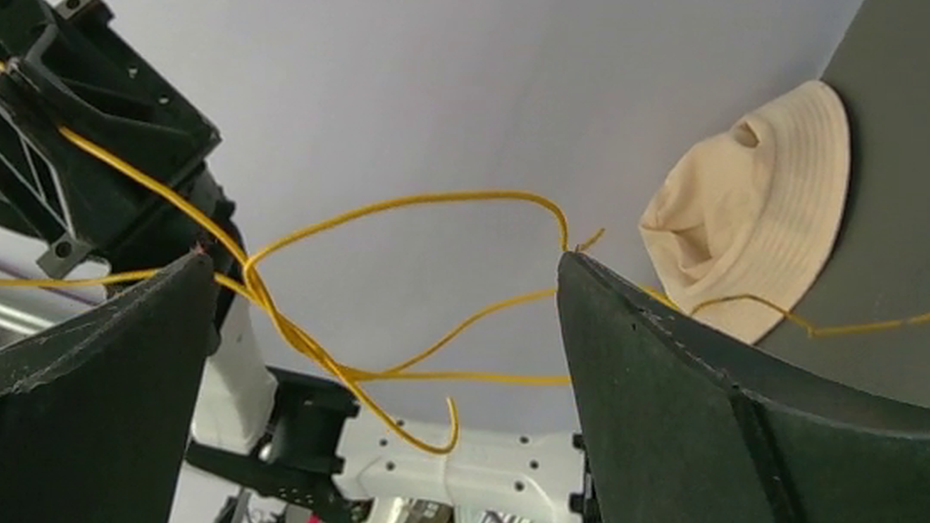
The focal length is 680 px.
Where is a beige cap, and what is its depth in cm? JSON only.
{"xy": [741, 221], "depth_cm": 60.9}
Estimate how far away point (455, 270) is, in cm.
80.6
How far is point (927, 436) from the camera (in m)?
0.048
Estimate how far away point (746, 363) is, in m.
0.086
